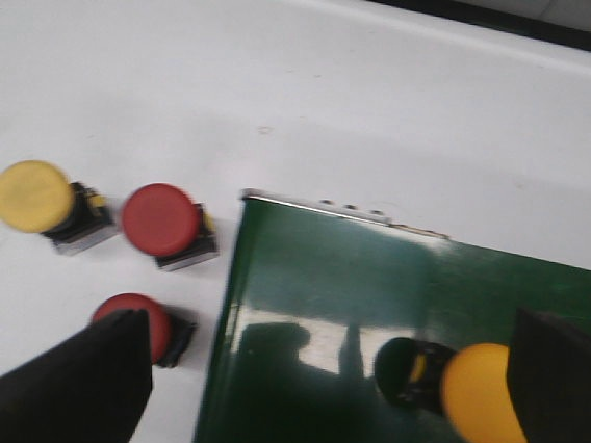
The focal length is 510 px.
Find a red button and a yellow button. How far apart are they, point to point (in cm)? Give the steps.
Red button: at (160, 215), depth ≈ 26.3 cm
Yellow button: at (35, 191), depth ≈ 26.0 cm
Offset in the image plane ≈ 6.3 cm
Depth offset = 26.3 - 26.0 = 0.3 cm
Distance = sqrt(offset in the image plane^2 + depth offset^2) = sqrt(6.3^2 + 0.3^2) = 6.3 cm
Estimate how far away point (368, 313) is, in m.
0.27
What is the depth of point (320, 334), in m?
0.26
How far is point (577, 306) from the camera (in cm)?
27.7
